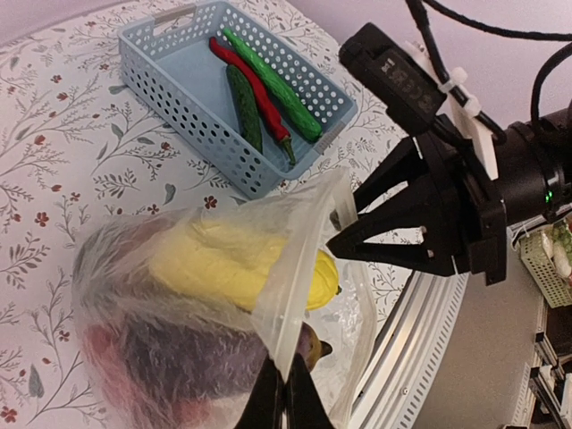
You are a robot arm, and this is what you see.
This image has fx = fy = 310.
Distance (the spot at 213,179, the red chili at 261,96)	15.8 cm
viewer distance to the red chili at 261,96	43.6 cm
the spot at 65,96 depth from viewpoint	31.6 cm
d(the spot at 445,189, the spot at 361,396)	30.8 cm
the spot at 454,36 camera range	54.0 cm
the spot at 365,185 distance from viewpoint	19.3 cm
